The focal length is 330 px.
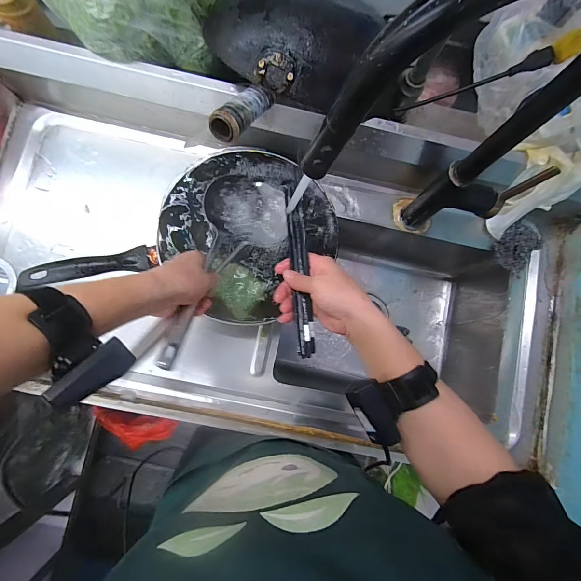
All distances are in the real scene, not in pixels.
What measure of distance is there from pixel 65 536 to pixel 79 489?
0.443 feet

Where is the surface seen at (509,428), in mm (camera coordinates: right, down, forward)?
(385, 243, 573)

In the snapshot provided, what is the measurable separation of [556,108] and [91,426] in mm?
1377

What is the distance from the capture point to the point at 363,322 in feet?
1.18

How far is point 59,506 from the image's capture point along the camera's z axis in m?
1.08

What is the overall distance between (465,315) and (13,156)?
3.022 ft

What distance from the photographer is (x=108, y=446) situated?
4.138 ft

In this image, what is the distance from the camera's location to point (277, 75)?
420mm

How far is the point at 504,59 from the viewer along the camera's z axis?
48.7 cm

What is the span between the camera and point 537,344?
0.59 meters

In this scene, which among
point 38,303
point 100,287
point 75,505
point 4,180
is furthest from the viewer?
point 75,505

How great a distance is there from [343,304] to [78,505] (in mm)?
1320

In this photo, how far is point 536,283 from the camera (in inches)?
23.74

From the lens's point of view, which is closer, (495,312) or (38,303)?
(38,303)

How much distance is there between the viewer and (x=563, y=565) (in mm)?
201

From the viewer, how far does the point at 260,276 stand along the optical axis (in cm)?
50.2

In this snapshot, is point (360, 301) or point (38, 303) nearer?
point (38, 303)

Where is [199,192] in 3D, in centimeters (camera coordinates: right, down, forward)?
(-14.3, -15.3, 50.9)

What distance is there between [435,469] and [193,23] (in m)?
0.65

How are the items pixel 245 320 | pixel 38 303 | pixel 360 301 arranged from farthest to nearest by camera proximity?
pixel 245 320
pixel 360 301
pixel 38 303

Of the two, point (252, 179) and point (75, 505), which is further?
point (75, 505)

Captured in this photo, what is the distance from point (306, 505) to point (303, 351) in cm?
19.0

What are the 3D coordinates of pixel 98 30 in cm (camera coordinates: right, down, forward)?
(-25.3, -34.2, 42.9)
